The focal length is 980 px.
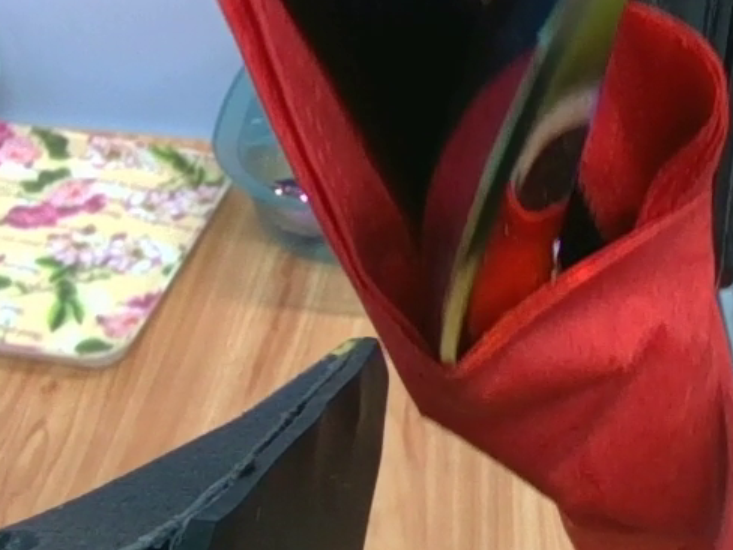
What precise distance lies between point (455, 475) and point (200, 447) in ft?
1.48

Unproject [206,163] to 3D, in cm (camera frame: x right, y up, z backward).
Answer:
(-11.4, 8.4, -76.5)

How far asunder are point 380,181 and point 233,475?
31mm

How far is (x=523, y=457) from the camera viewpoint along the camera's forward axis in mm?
110

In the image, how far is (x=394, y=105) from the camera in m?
0.09

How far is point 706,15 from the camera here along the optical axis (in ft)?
0.40

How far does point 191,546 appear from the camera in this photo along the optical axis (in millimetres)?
81

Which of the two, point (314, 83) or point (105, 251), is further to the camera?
point (105, 251)

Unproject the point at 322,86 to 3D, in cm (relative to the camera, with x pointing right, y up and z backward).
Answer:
(-0.3, 1.6, -8.4)

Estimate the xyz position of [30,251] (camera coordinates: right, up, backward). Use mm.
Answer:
(-211, 16, -688)

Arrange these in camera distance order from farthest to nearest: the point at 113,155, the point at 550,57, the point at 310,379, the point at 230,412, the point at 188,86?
the point at 188,86, the point at 113,155, the point at 230,412, the point at 310,379, the point at 550,57

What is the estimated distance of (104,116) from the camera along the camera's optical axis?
86.0 centimetres

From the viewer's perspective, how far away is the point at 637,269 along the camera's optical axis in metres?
0.10

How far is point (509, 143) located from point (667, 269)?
0.03 m

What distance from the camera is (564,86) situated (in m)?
0.08

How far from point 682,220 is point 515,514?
1.447 feet

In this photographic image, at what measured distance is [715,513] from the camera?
0.426 feet

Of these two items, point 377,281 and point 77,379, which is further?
point 77,379

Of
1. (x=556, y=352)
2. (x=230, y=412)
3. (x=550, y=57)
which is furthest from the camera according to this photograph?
(x=230, y=412)

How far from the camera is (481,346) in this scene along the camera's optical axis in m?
0.10

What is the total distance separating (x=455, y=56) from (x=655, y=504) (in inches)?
2.62

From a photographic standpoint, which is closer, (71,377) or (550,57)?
(550,57)
